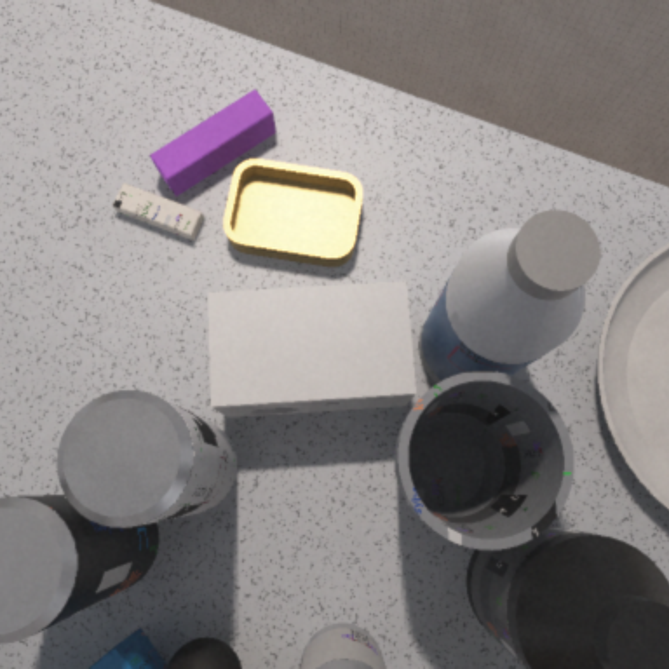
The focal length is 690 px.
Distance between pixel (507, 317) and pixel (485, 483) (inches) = 5.8
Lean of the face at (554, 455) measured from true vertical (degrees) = 3
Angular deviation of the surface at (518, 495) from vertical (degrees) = 5
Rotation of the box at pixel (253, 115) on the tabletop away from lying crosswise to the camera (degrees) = 36
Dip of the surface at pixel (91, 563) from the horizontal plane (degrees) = 90
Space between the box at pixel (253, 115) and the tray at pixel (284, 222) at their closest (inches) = 0.5
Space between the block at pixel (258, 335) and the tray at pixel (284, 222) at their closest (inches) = 1.1
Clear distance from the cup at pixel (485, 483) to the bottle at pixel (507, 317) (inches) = 0.3
